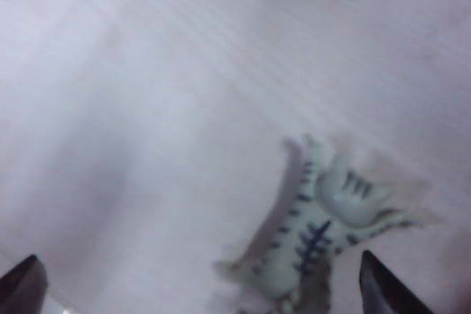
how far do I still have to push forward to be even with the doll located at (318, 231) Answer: 1.7cm
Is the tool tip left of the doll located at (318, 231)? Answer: Yes
